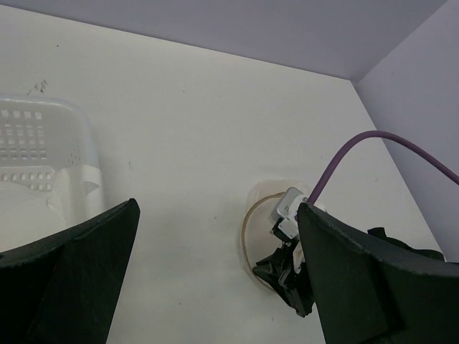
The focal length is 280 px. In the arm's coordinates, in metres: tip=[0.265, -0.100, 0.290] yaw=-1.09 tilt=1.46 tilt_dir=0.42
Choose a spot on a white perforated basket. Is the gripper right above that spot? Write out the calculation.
White perforated basket: at (51, 193)
Spot straight below the gripper: (130, 290)
Error right in the picture ≈ -0.123 m
Error up in the picture ≈ 0.105 m
Picture right, in the arm's axes = (cos(yaw), sin(yaw)) = (cos(-1.09), sin(-1.09)) = (0.462, -0.887)
Picture up, in the arm's axes = (-sin(yaw), cos(yaw)) = (0.887, 0.462)
Move = error right · picture right + error up · picture up = -0.123 · (0.462, -0.887) + 0.105 · (0.887, 0.462) = (0.036, 0.158) m
Target = tip + move = (0.265, -0.100) + (0.036, 0.158) = (0.301, 0.058) m
Distance to move = √(0.036² + 0.158²) = 0.162 m
Lined up (within 0.02 m)? 0.162 ≥ 0.02, so no
